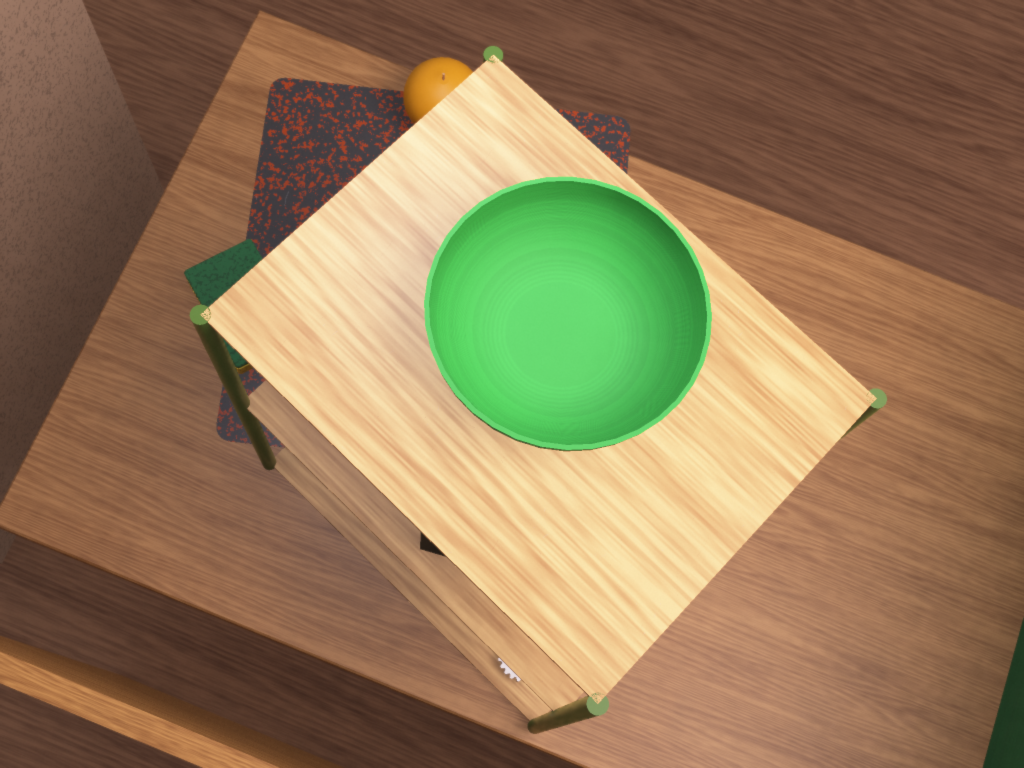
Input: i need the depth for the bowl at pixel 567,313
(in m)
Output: around 0.84 m
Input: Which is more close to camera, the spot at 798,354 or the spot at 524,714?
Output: the spot at 798,354
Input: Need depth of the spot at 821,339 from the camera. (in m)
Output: around 1.31 m
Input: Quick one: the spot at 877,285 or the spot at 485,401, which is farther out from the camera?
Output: the spot at 877,285
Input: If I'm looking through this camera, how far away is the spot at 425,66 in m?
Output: around 1.29 m
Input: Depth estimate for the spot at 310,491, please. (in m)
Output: around 1.22 m
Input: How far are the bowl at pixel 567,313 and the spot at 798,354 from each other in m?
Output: around 0.15 m
